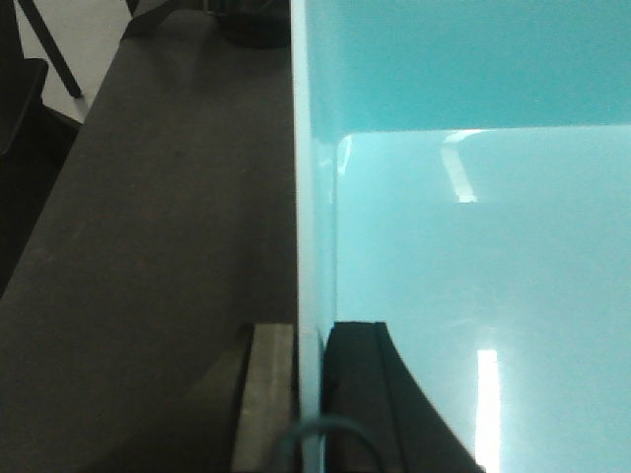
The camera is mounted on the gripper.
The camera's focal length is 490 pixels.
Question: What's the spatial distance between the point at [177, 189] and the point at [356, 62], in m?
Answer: About 0.397 m apart.

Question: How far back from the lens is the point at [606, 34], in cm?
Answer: Roughly 20.0 cm from the viewpoint.

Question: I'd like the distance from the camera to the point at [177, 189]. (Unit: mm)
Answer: The camera is 569 mm from the point at [177, 189].

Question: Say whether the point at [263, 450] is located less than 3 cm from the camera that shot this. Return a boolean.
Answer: false

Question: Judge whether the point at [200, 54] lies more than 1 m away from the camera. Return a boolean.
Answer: false

